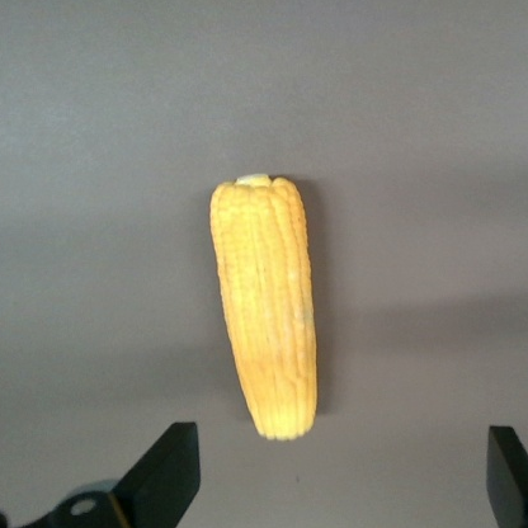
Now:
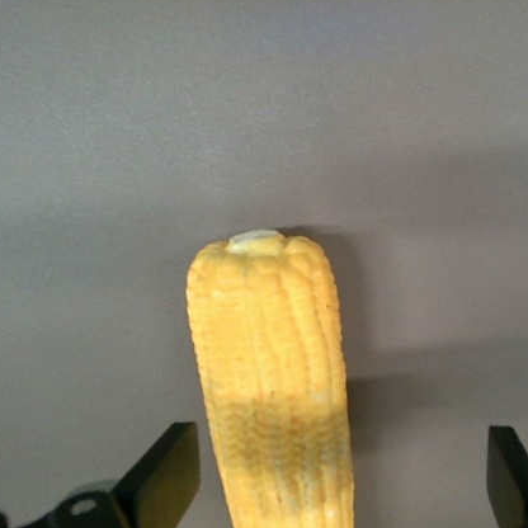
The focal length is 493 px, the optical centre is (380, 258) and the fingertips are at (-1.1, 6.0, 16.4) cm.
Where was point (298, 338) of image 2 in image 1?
[280, 236]
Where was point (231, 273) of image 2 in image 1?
[240, 195]
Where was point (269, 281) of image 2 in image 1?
[263, 200]
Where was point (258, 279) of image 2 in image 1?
[256, 198]
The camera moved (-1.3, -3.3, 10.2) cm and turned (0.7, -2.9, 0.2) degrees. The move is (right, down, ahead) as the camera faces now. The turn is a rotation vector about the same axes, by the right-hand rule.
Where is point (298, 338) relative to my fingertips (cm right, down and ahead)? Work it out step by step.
Match in image 1: (280, 236)
Lens distortion: small
With the camera's turn undone = (280, 236) rotated by (-0.7, 2.9, -0.2) degrees = (306, 243)
Disparity in y = 243 − 338 = -95 px
Pixels from centre = 243 − 258 = -15 px
Depth = (focal length × move down − pixels from centre × move ahead) ÷ disparity = (493 × (-3.3) − (-15) × 10.2) ÷ (-95) = (-1626.9 − (-153)) ÷ (-95) = -1473.9 ÷ (-95) = 15.5 cm
Right of the camera = (x − centre x) × depth ÷ focal length = (298 − 380) × 15.5 ÷ 493 = -2.6 cm
Down from the camera = (y − centre y) × depth ÷ focal length = (338 − 258) × 15.5 ÷ 493 = 2.5 cm
Offset = (right, down, depth) − fingertips = (-2.6, 2.5, 15.5) − (-1.1, 6.0, 16.4) = (-1.5, -3.5, -0.9) cm
Is that point where the fingertips would close? no
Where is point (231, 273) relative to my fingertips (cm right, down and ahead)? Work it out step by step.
Match in image 1: (240, 195)
Lens distortion: small
With the camera's turn undone = (240, 195) rotated by (-0.7, 2.9, -0.2) degrees = (267, 202)
Disparity in y = 202 − 273 = -71 px
Pixels from centre = 202 − 258 = -56 px
Depth = (focal length × move down − pixels from centre × move ahead) ÷ disparity = (493 × (-3.3) − (-56) × 10.2) ÷ (-71) = (-1626.9 − (-571.2)) ÷ (-71) = -1055.7 ÷ (-71) = 14.9 cm
Right of the camera = (x − centre x) × depth ÷ focal length = (231 − 380) × 14.9 ÷ 493 = -4.5 cm
Down from the camera = (y − centre y) × depth ÷ focal length = (273 − 258) × 14.9 ÷ 493 = 0.5 cm
Offset = (right, down, depth) − fingertips = (-4.5, 0.5, 14.9) − (-1.1, 6.0, 16.4) = (-3.4, -5.5, -1.5) cm
Is that point where the fingertips would close? no
